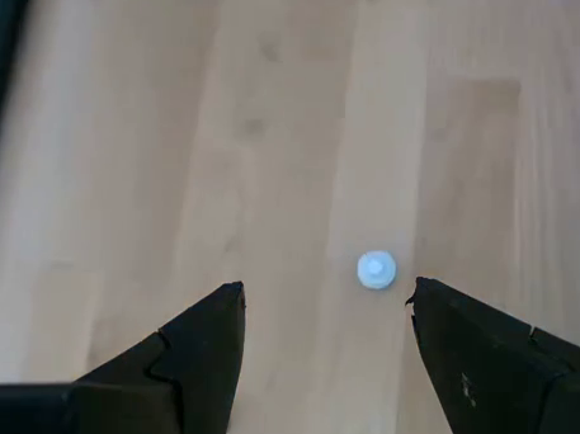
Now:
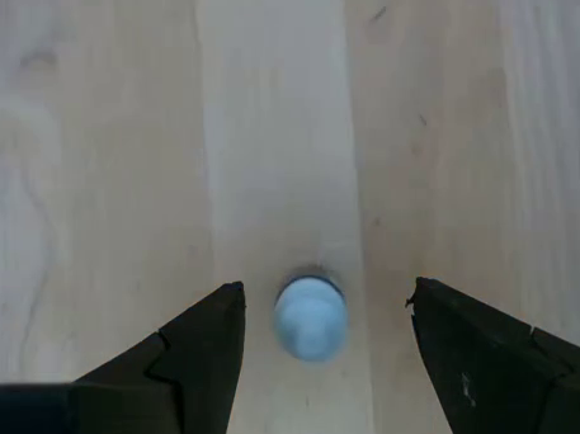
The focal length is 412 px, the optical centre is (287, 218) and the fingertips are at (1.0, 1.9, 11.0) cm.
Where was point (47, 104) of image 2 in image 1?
[255, 151]
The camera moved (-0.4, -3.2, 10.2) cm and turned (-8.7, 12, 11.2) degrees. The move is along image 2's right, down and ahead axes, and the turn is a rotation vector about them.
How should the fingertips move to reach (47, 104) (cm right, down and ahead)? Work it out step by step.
In image 1: (255, 151)
Lens distortion: small
Corrected for the turn = (255, 151) rotated by (8.7, -12, -11.2) degrees = (143, 97)
Shift in x = 143 − 47 = 96 px
Pixels from centre = 143 − 287 = -144 px
Depth = (focal length × move right − pixels from centre × move ahead) / shift = (412 × (-0.4) − (-144) × 10.2) / 96 = (-164.8 − (-1468.8)) / 96 = 1304 / 96 = 13.6 cm
Right of the camera ≈ -8.1 cm
Down from the camera ≈ -3.8 cm
From the fingertips = (right, down, depth) − fingertips = (-8.1, -3.8, 13.6) − (1.0, 1.9, 11.0) = (-9.1, -5.7, 2.6) cm
Between the fingers? no
